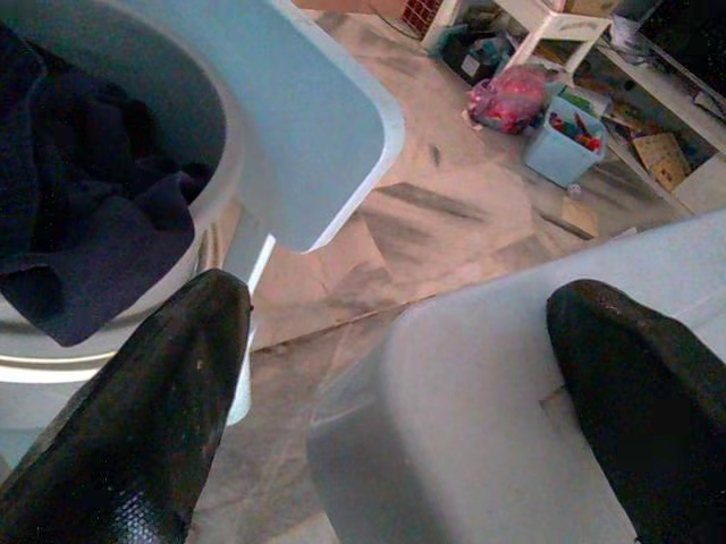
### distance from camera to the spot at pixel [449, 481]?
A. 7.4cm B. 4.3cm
A

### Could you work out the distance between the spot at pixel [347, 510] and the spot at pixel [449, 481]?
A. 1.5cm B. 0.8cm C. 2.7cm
C

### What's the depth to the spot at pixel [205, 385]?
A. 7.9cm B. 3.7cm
A

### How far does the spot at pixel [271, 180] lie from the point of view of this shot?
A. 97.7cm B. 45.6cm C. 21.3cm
B

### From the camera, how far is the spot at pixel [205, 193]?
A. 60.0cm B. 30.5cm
B

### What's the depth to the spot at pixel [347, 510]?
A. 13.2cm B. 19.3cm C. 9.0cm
C

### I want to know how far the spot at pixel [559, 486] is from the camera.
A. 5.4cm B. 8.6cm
B

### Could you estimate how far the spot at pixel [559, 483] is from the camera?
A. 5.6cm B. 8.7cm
B

